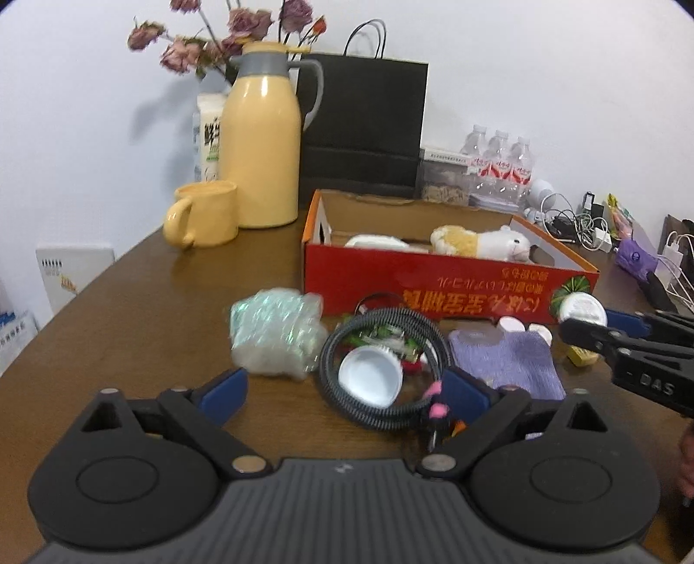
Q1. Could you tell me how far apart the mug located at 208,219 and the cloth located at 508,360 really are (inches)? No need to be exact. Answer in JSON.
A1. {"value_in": 16}

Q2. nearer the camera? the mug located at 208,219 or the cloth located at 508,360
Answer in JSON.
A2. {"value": "cloth"}

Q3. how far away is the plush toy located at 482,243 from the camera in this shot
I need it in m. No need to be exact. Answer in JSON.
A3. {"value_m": 0.35}

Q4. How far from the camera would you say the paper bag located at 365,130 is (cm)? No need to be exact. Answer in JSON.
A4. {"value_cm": 58}

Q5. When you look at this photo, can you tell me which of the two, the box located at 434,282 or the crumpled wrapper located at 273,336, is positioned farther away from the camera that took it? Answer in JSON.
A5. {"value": "box"}

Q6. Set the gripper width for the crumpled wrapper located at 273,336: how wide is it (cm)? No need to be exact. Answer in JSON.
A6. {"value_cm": 7}

